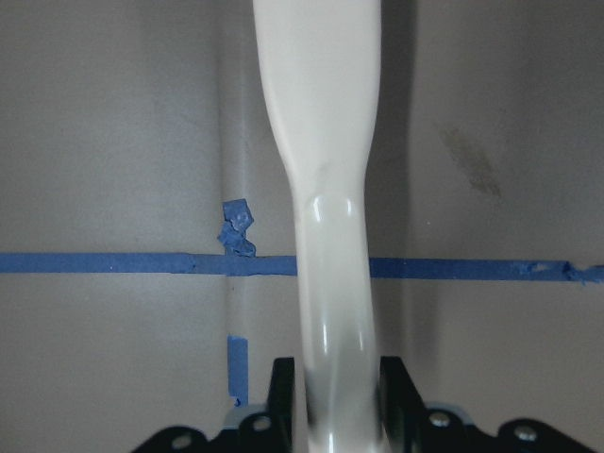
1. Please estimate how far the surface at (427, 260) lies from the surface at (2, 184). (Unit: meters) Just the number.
0.196
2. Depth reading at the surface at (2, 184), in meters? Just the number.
0.197
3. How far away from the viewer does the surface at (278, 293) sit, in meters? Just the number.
0.207
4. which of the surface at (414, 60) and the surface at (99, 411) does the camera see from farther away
surface at (99, 411)
